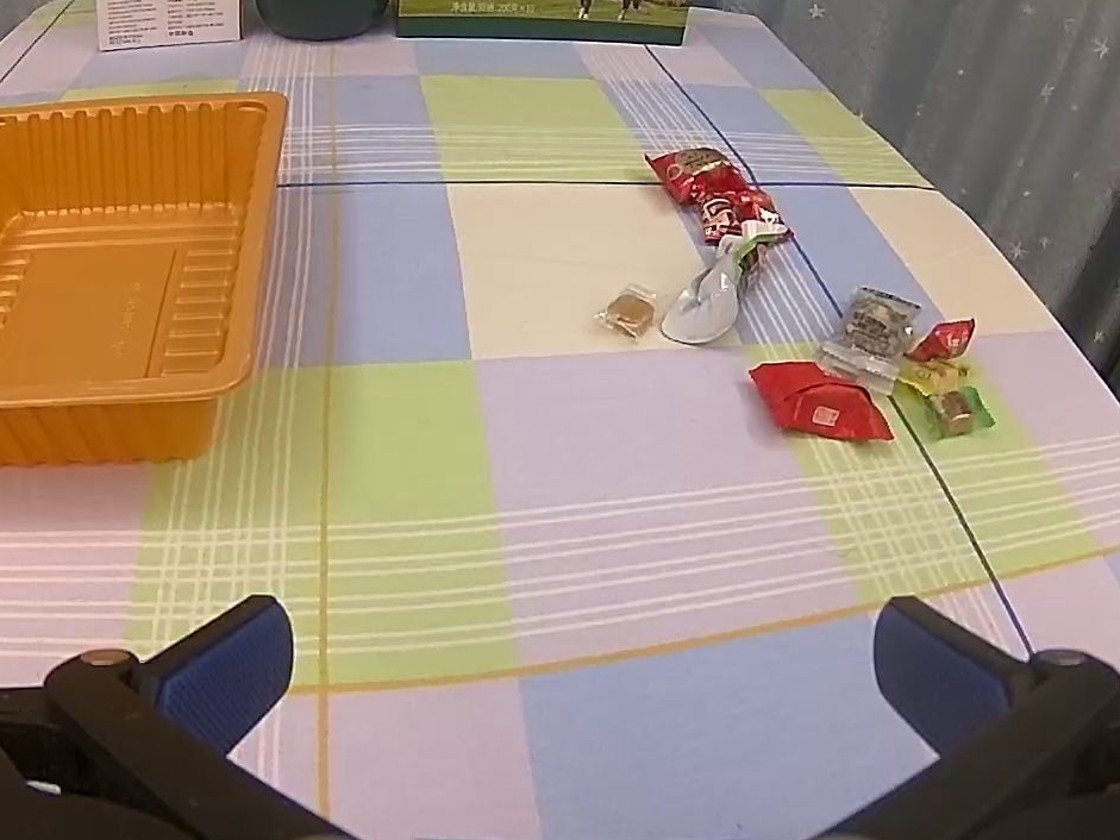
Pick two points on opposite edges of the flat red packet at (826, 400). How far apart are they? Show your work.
Physical size ≈ 6.2 cm
Edges: (756, 390), (878, 409)
Apparent size = √((878 - 756)² + (409 - 390)²) = 123 px
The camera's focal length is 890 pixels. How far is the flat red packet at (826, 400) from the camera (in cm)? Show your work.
Distance from the camera = focal length · physical size / apparent size = 890 · 6.2 / 123 = 44.9 cm
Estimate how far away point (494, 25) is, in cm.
75.3
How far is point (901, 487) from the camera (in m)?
0.410
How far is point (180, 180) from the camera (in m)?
0.493
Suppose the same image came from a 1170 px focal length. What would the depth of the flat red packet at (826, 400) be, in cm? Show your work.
Distance from the camera = focal length · physical size / apparent size = 1170 · 6.2 / 123 = 59.0 cm
